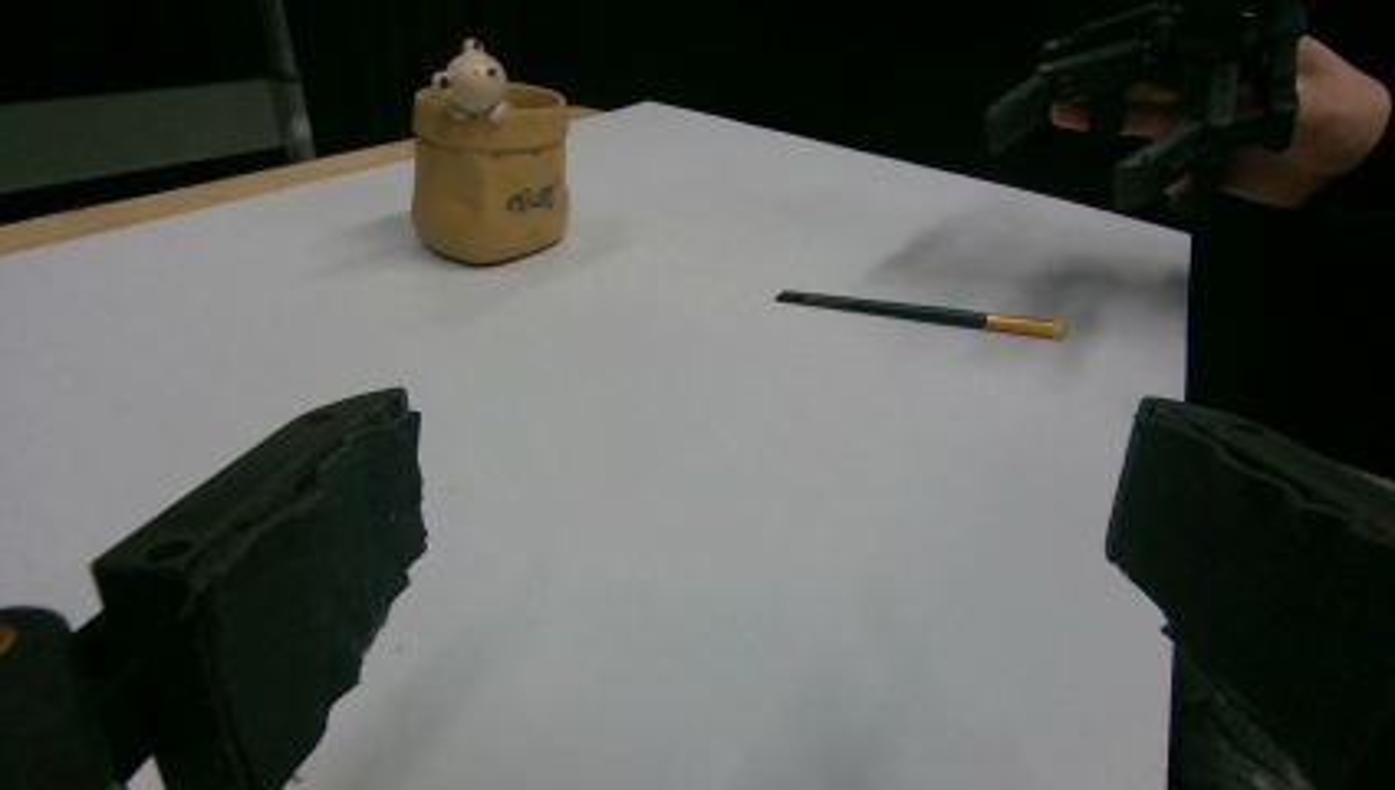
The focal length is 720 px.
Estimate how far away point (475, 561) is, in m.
0.212
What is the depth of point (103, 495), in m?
0.219
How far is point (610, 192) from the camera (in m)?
0.497
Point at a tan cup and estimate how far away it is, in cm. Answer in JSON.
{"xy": [491, 202], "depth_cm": 36.0}
